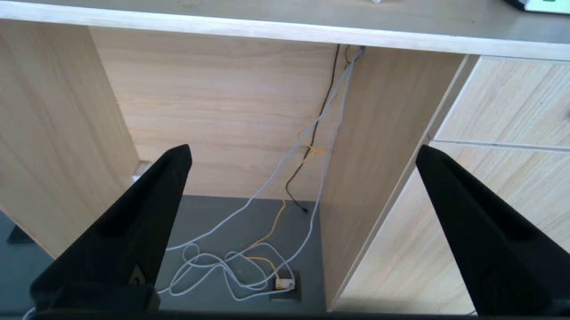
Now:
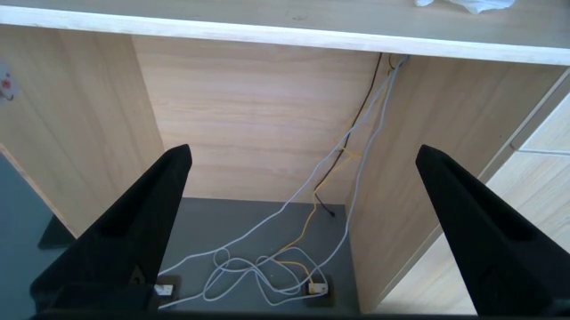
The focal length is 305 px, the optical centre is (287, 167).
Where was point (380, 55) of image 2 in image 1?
[337, 49]
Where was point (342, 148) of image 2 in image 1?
[308, 144]
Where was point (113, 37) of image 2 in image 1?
[67, 31]
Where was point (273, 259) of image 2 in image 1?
[242, 254]
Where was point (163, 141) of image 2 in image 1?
[132, 138]
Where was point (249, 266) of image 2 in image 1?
[218, 261]
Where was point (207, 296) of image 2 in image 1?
[173, 291]
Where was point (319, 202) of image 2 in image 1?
[291, 198]
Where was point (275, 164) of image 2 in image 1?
[245, 159]
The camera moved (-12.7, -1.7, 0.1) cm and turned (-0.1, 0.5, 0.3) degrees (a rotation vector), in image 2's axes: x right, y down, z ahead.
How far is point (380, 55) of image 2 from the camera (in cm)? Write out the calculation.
Match in image 1: (337, 49)
Lens distortion: small
Without the rotation = (337, 49) rotated by (0.1, -0.5, -0.3) degrees = (334, 48)
Parallax in x = 334 − 380 = -46 px
Pixels from centre = 334 − 287 = 47 px
Depth = (focal length × move right − pixels from centre × move ahead) ÷ parallax = (305 × (-12.7) − 47 × 0.1) ÷ (-46) = (-3873.5 − 4.7) ÷ (-46) = -3878.2 ÷ (-46) = 84.3 cm
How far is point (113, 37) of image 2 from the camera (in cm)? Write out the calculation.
Match in image 1: (67, 31)
Lens distortion: small
Without the rotation = (67, 31) rotated by (0.1, -0.5, -0.3) degrees = (62, 31)
Parallax in x = 62 − 113 = -51 px
Pixels from centre = 62 − 287 = -225 px
Depth = (focal length × move right − pixels from centre × move ahead) ÷ parallax = (305 × (-12.7) − (-225) × 0.1) ÷ (-51) = (-3873.5 − (-22.5)) ÷ (-51) = -3851 ÷ (-51) = 75.5 cm
